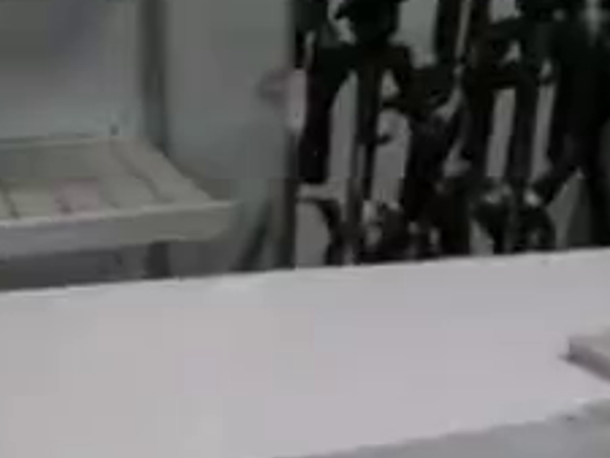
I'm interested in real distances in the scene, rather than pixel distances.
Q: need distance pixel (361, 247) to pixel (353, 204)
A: 0.06 m
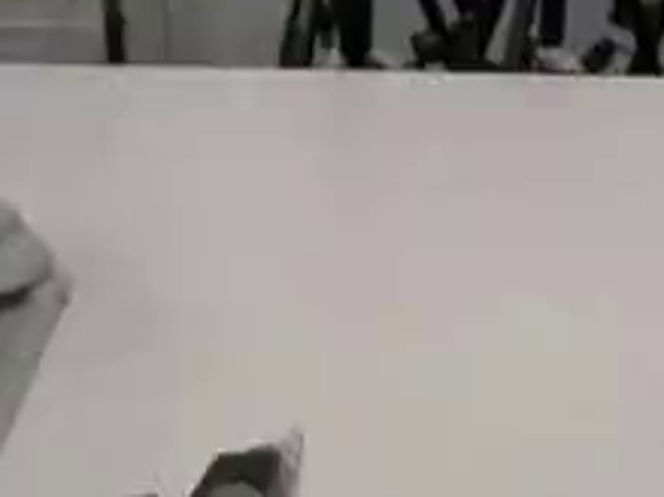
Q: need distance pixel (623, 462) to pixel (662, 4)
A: 1.24 m
